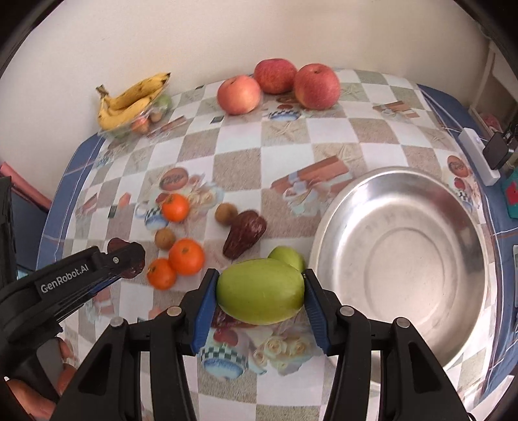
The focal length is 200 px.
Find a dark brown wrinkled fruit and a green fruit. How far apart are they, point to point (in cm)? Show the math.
Dark brown wrinkled fruit: at (247, 228), depth ≈ 18.7 cm
Green fruit: at (259, 291), depth ≈ 9.7 cm
Gap across the image ≈ 3.1 cm
Depth gap = 18.7 − 9.7 = 9.0 cm
Total distance = √(gap across the image² + depth gap²) = √(3.1² + 9.0²) = 9.5 cm
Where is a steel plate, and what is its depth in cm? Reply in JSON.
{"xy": [398, 247], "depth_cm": 17.5}
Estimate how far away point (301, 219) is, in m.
0.210
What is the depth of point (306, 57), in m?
0.302
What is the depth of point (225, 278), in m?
0.105
